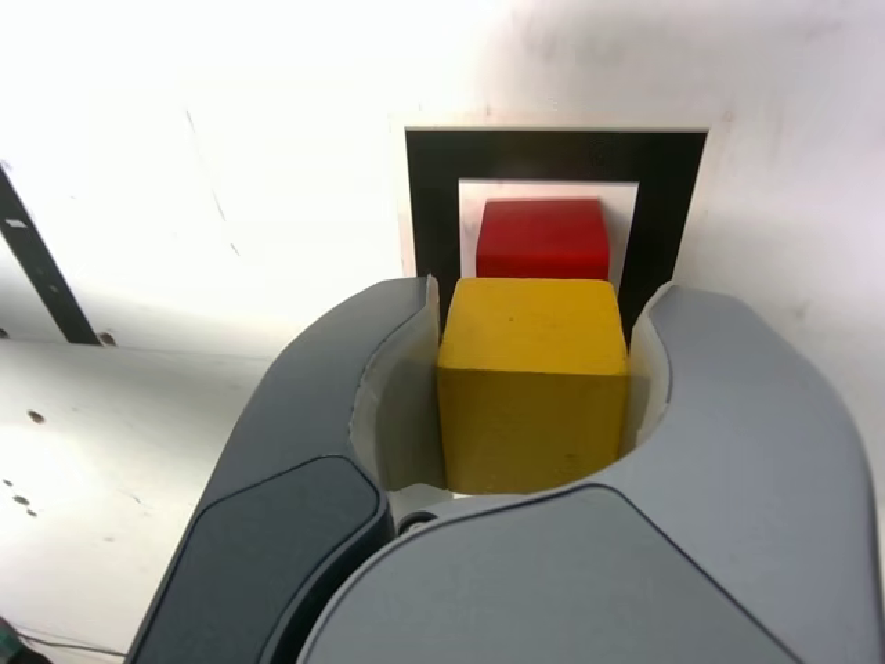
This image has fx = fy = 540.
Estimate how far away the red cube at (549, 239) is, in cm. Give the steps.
Physical span ≈ 4.0 cm
Edge pixels: (479, 239), (609, 239)
Apparent span = 609 − 479 = 130 px
Depth = focal length × physical span / apparent span = 540 × 4.0 / 130 = 16.6 cm
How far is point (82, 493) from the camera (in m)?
0.371
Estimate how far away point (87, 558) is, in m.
0.437
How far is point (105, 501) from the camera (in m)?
0.373
